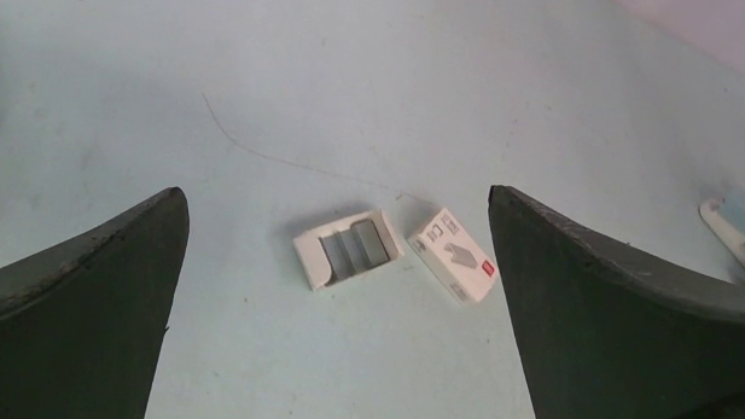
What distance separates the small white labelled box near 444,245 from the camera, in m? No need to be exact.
0.31 m
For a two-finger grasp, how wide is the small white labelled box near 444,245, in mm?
32 mm
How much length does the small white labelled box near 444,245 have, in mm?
54 mm
